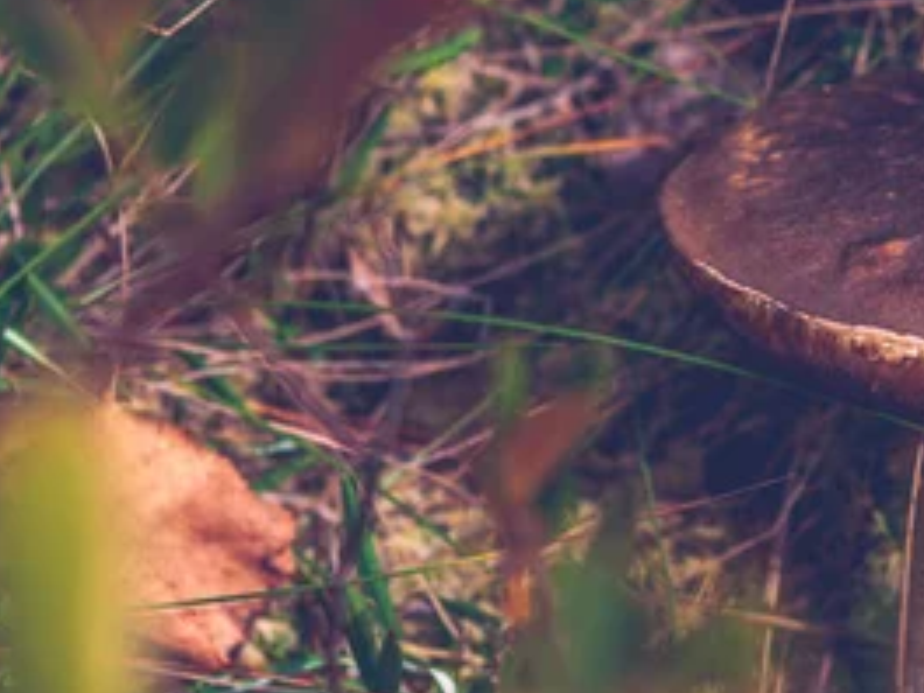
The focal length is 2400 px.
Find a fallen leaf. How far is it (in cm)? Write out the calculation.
Pixel: (194, 540)
Endpoints: (110, 404), (243, 656)
Size in the image = sqrt((243 - 110)^2 + (656 - 404)^2) = 285 px
Real size: about 5.0 cm
Distance = focal length * real size / size in the image = 2400 * 5.0 / 285 = 42.1 cm
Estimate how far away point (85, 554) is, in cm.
16.1
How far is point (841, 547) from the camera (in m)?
0.449
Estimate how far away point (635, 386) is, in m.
0.453
